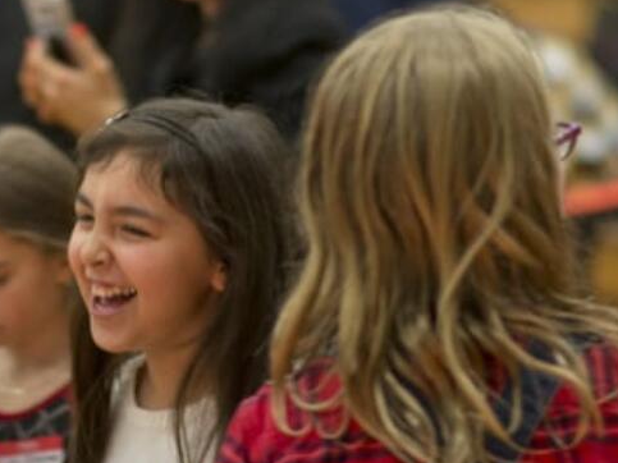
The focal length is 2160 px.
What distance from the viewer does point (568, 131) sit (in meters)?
2.16

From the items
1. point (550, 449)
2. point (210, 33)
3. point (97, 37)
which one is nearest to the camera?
point (550, 449)

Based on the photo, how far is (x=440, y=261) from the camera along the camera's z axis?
1.83 m

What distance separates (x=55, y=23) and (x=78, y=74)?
0.13 m

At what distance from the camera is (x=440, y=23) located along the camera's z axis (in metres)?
1.87

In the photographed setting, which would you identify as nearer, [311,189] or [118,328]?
[311,189]

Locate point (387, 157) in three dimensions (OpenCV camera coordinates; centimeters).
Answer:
(7, -6, 182)

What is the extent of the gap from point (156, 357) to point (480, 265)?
1.96 ft

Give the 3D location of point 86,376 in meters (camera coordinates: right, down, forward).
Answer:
(-0.25, 0.16, 2.43)

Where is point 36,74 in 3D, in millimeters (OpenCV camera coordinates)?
(-423, -244, 3340)

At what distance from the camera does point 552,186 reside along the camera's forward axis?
186 cm

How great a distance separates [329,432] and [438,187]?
0.22 meters

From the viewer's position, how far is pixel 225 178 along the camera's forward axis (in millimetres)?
2289

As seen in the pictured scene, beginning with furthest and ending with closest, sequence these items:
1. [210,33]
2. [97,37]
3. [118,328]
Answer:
[97,37] > [210,33] > [118,328]

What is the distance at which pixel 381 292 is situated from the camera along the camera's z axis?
72.5 inches

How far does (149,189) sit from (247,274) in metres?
0.14

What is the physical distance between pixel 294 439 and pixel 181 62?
1587 millimetres

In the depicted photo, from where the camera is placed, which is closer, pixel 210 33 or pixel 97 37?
pixel 210 33

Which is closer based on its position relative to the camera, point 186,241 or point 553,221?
point 553,221

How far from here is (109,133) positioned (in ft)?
7.53

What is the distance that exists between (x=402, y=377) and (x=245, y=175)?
1.77 feet

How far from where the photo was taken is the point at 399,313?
72.6 inches

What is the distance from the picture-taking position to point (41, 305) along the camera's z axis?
2.74 meters
